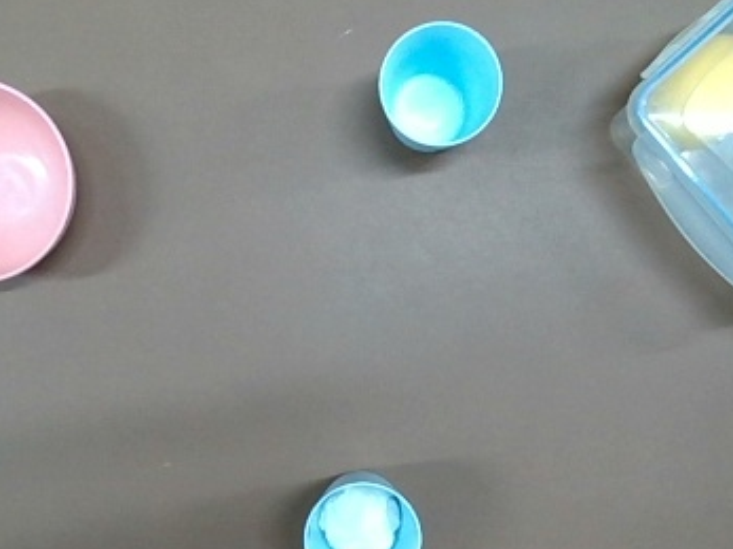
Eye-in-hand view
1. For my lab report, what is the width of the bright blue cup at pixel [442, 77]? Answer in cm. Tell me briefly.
Around 8.1 cm, I'd say.
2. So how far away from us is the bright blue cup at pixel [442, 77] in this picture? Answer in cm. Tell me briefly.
Somewhere near 56.8 cm.
